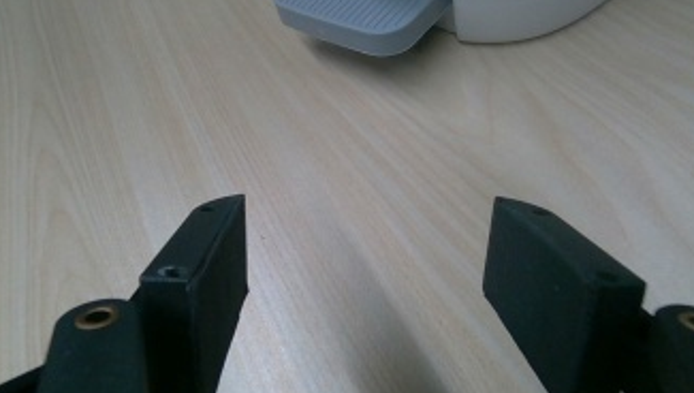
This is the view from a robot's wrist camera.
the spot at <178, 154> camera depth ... 0.198m
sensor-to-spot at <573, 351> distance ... 0.074m
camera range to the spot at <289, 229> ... 0.166m
